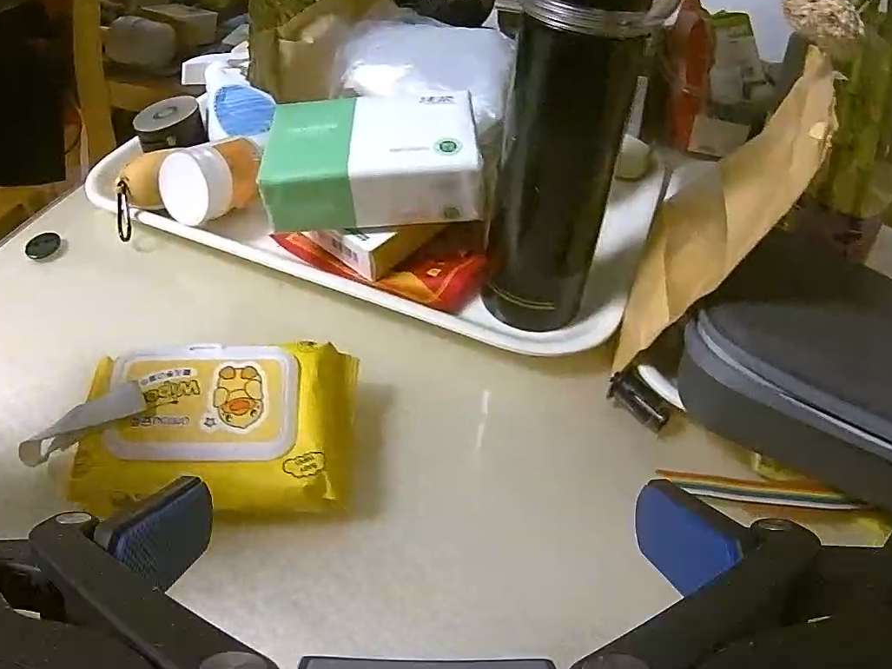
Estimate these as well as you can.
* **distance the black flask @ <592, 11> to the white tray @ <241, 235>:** 0.285 meters.
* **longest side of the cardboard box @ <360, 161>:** 0.130 meters.
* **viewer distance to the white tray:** 0.445 meters.
